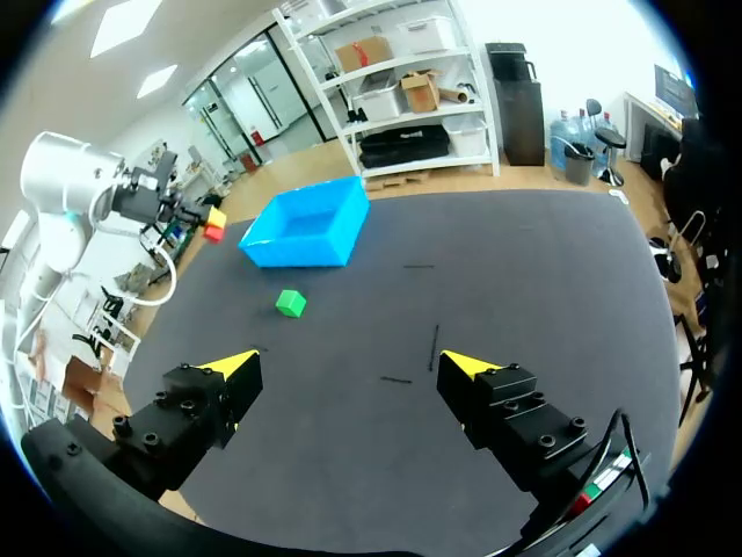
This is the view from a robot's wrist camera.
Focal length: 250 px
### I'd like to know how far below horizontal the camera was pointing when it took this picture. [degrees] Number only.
47

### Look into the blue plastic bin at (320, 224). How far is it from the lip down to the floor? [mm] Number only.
72

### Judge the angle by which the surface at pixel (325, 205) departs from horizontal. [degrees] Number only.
84

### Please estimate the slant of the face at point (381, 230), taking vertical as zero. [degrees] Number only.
90

